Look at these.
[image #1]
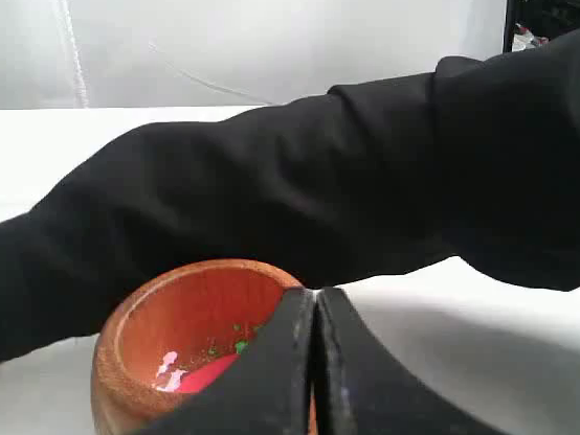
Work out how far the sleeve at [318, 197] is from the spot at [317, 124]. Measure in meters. 0.036
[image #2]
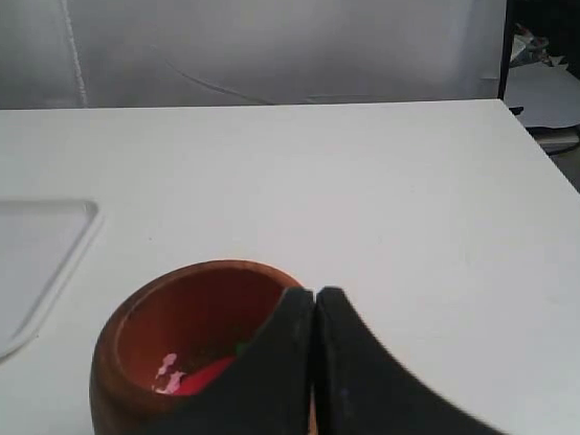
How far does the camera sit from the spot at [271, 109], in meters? 0.698
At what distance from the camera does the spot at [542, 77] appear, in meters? 1.130
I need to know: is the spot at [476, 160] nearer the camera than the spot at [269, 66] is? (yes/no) yes
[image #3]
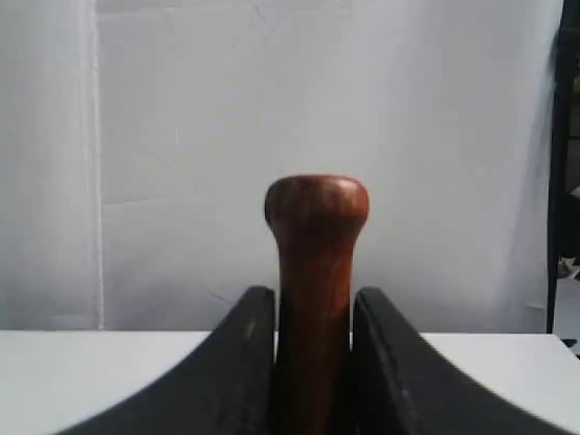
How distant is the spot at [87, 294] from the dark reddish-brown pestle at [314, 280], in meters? 0.707
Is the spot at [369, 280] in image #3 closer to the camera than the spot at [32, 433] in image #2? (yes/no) no
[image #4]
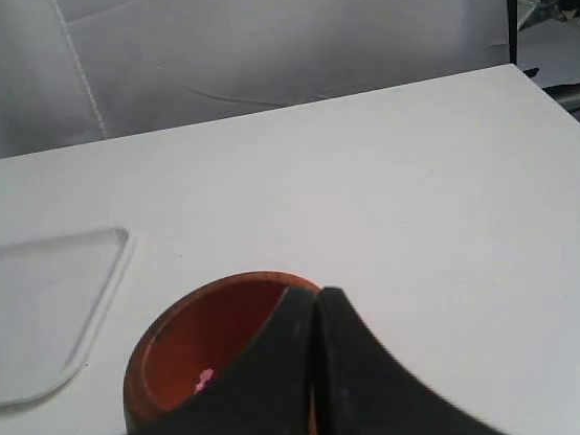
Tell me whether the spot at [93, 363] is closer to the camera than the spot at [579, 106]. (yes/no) yes
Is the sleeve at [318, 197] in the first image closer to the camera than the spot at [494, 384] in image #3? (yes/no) yes
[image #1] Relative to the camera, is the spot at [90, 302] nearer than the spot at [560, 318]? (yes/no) yes
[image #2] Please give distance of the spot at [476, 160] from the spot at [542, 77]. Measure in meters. 0.716
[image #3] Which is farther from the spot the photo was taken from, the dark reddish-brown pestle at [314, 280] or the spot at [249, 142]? spot at [249, 142]
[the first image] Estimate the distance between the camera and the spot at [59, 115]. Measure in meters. 0.692
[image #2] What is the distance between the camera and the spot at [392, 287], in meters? 0.397
